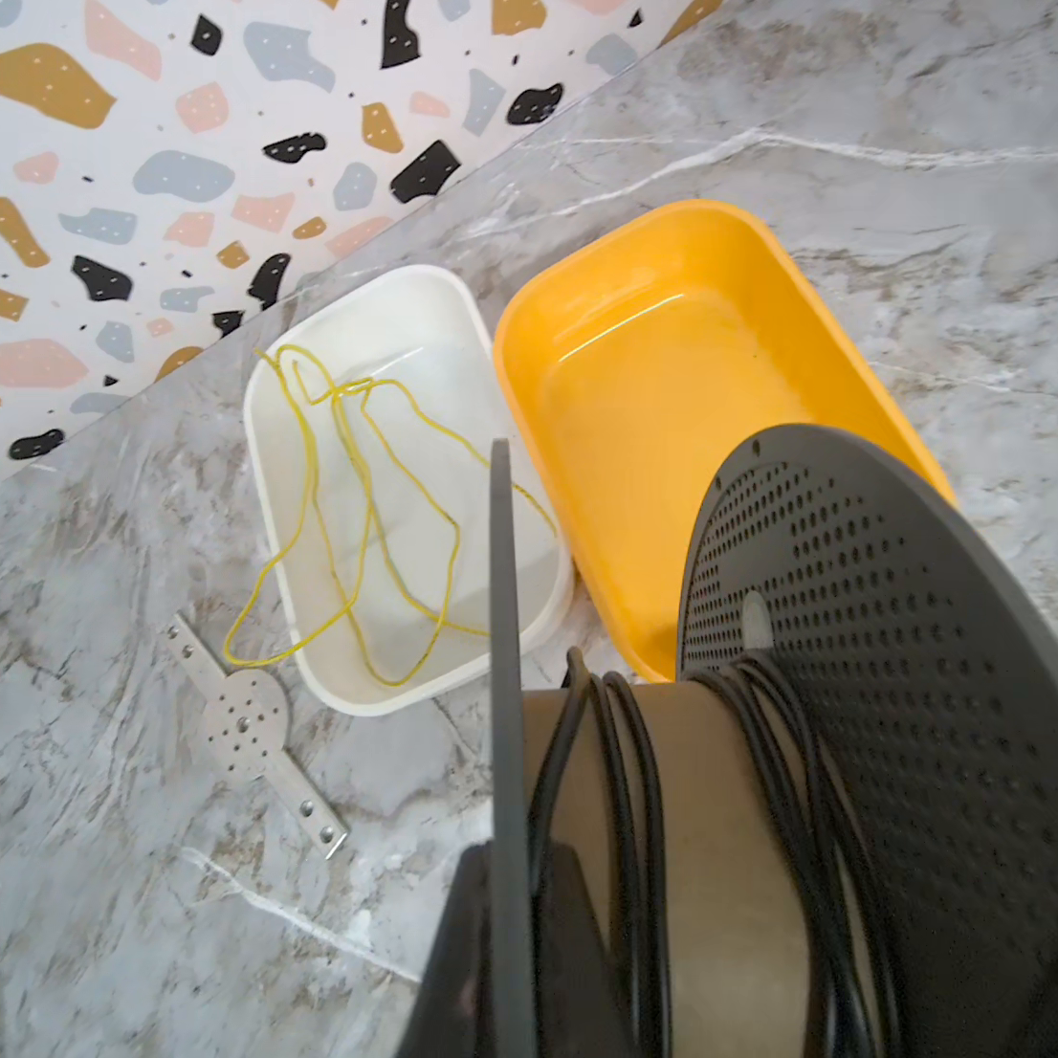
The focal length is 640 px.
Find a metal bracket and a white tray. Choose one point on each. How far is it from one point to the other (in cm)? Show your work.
Metal bracket: at (258, 723), depth ≈ 41.4 cm
White tray: at (416, 317), depth ≈ 43.8 cm
Difference in the image plane ≈ 26.9 cm
Depth difference = 43.8 − 41.4 = 2.4 cm
Straight-line distance = √(difference in the image plane² + depth difference²) = √(26.9² + 2.4²) = 27.0 cm
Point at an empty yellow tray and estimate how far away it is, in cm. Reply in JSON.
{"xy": [665, 393], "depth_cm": 39.7}
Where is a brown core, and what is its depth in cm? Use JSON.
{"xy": [703, 814], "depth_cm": 11.6}
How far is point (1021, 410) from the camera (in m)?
0.34
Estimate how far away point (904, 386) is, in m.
0.36
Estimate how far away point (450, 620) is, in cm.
39.8
